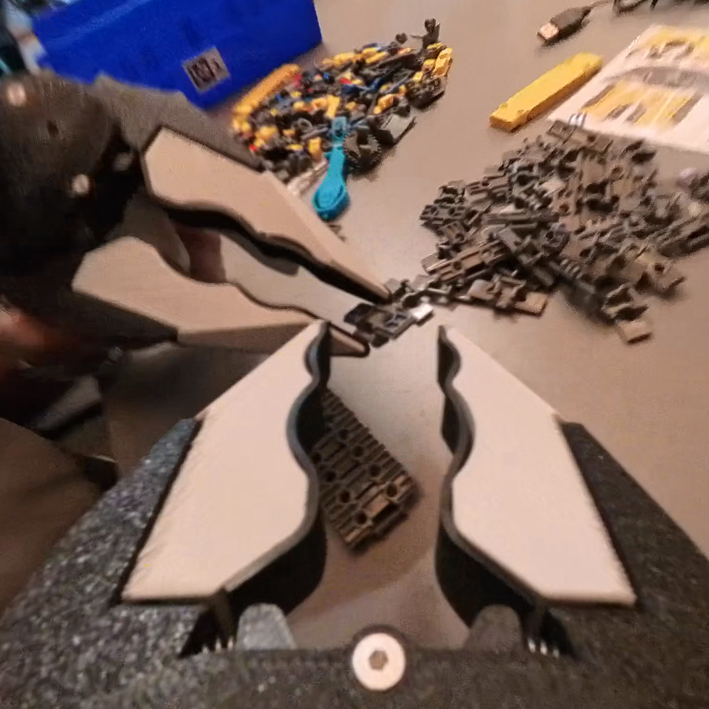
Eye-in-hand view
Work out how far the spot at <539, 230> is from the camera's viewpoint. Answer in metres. 0.236
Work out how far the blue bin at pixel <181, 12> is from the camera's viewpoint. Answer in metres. 0.466
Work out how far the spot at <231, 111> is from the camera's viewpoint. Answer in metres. 0.506
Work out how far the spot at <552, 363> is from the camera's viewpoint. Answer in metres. 0.199
